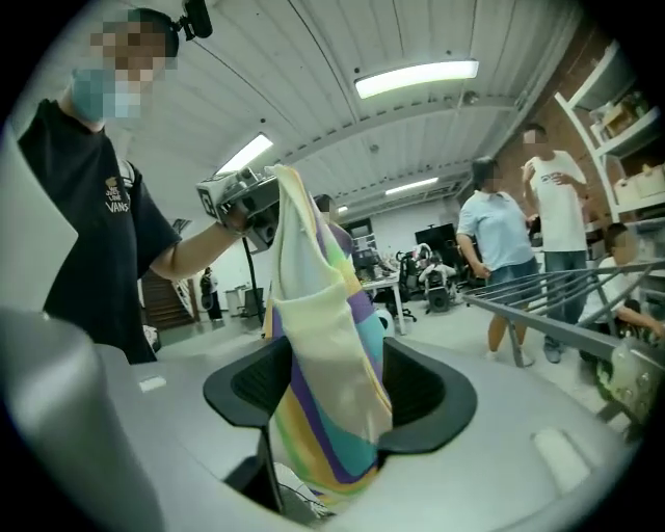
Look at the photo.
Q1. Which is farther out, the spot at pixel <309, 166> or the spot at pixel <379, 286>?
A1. The spot at pixel <309, 166>

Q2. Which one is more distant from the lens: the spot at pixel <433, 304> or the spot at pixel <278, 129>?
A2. The spot at pixel <433, 304>

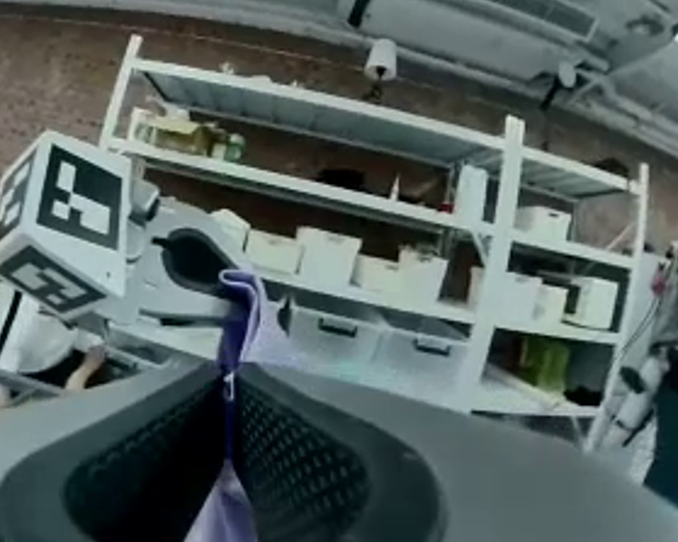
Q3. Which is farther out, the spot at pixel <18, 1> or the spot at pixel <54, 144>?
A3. The spot at pixel <18, 1>

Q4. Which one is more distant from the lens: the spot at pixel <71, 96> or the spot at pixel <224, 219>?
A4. The spot at pixel <71, 96>

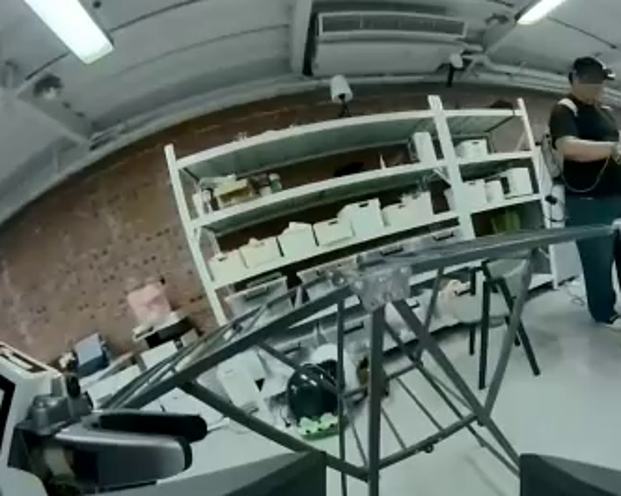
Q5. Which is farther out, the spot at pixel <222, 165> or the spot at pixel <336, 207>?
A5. The spot at pixel <336, 207>

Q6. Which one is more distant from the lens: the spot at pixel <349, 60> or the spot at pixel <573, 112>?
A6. The spot at pixel <349, 60>

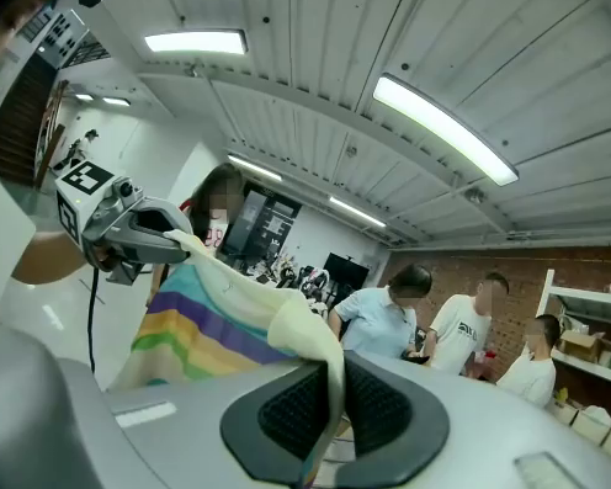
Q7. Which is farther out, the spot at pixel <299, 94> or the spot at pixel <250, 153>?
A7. The spot at pixel <250, 153>

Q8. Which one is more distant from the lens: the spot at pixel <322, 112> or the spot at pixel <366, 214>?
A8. The spot at pixel <366, 214>

